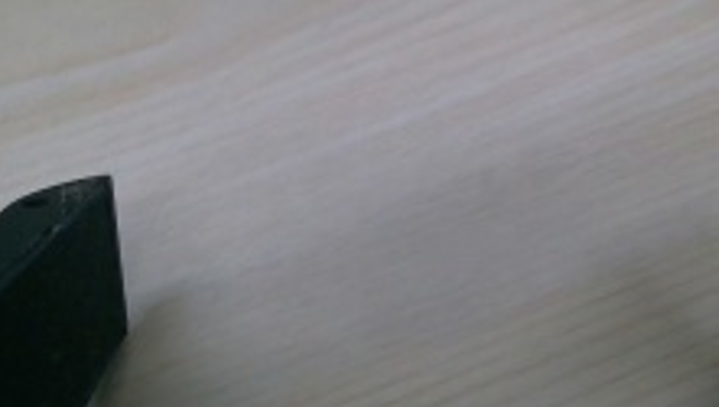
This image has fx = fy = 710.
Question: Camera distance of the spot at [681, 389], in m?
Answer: Around 0.102 m.

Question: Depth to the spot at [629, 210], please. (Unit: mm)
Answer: 114 mm from the camera.

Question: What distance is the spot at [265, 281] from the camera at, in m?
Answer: Its depth is about 0.108 m.

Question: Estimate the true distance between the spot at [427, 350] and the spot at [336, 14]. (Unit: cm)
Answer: 6.4 cm

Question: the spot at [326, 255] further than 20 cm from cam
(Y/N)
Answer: N

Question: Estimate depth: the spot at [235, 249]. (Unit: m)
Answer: The depth is 0.110 m.

